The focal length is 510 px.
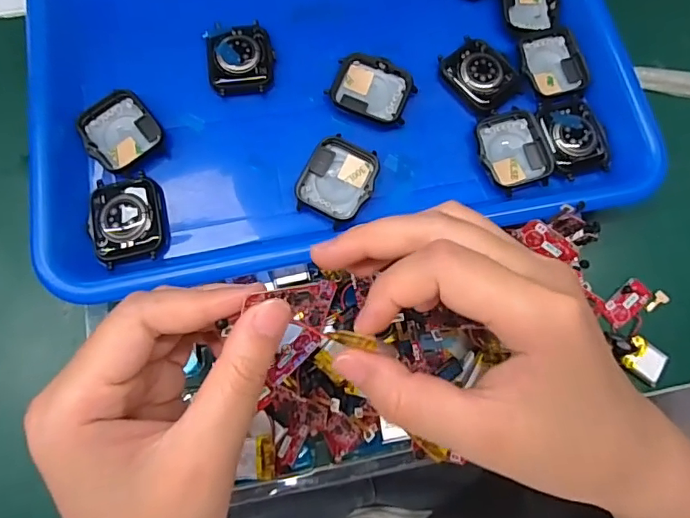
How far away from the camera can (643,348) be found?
287 millimetres

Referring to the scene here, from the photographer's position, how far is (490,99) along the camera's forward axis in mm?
285

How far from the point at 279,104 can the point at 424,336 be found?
15.1 cm

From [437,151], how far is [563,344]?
15.2 centimetres

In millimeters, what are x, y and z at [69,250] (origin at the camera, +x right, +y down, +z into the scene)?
(-135, -6, 250)

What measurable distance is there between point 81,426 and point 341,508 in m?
0.303

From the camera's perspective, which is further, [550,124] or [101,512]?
[550,124]

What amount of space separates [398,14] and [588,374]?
23.8cm

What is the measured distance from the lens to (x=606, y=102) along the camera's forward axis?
0.288 metres

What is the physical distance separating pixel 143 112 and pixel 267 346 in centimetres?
16.9

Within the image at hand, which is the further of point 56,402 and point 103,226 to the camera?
point 103,226

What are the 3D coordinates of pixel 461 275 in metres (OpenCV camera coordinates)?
(0.037, 0.004, 0.164)

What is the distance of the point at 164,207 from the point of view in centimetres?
26.7

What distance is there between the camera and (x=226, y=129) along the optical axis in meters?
0.281

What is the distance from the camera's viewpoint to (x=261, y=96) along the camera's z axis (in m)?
0.286

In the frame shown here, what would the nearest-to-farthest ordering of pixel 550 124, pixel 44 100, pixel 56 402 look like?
pixel 56 402, pixel 44 100, pixel 550 124

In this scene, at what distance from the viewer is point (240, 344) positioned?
0.173 metres

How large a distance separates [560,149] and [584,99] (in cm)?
4.2

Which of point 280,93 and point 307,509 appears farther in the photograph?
point 307,509

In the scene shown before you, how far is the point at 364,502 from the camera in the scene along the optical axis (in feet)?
1.378

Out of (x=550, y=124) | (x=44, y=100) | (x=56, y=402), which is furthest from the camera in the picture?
(x=550, y=124)

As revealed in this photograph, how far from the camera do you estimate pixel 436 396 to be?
0.179m

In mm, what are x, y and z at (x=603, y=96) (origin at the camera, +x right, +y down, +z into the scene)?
(151, -96, 289)
